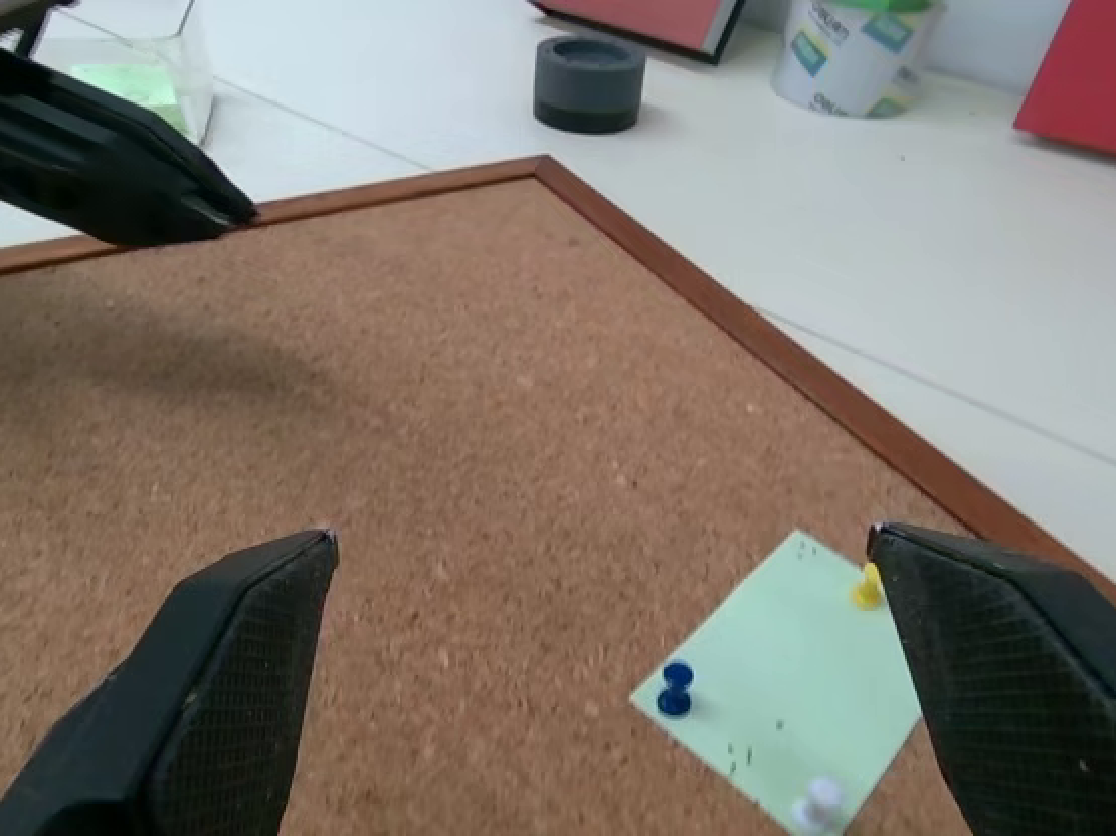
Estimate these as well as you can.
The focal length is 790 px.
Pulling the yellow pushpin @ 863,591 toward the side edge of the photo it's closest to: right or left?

Right.

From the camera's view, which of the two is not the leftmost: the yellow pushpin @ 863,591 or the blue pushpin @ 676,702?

The yellow pushpin.

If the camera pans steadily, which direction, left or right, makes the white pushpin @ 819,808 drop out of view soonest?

Left.

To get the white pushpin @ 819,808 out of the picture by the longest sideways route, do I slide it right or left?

Left.

